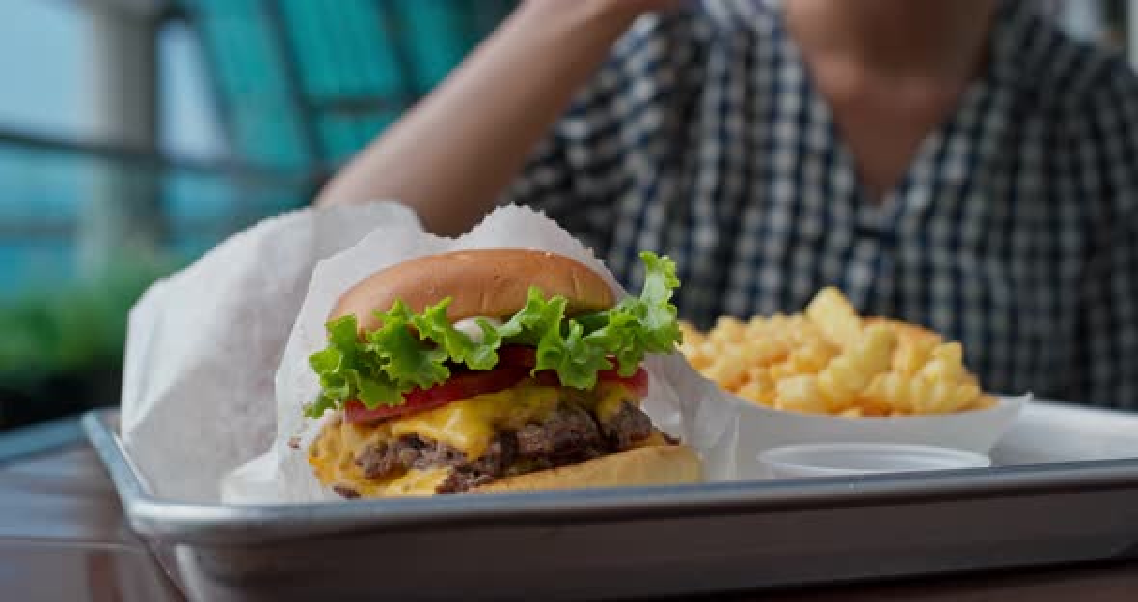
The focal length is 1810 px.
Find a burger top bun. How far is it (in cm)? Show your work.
Pixel: (475, 284)
Edges: (340, 298), (602, 278)
Size in pixels = √((602 − 340)² + (298 − 278)²) = 263 px
Real size ≈ 9.1 cm
Distance = focal length × real size ÷ size in pixels = 1810 × 9.1 ÷ 263 = 62.6 cm
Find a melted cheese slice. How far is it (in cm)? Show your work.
Pixel: (448, 431)
Edges: (313, 469), (625, 388)
Size in pixels = √((625 − 313)² + (469 − 388)²) = 322 px
Real size ≈ 10.9 cm
Distance = focal length × real size ÷ size in pixels = 1810 × 10.9 ÷ 322 = 61.3 cm
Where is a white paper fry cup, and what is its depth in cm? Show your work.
Pixel: (867, 429)
Edges: (739, 433), (1009, 425)
Size in pixels = √((1009 − 739)² + (433 − 425)²) = 270 px
Real size ≈ 10.9 cm
Distance = focal length × real size ÷ size in pixels = 1810 × 10.9 ÷ 270 = 73.1 cm
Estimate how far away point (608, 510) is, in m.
0.516
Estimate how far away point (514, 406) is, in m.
0.611
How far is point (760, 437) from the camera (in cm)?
73.3
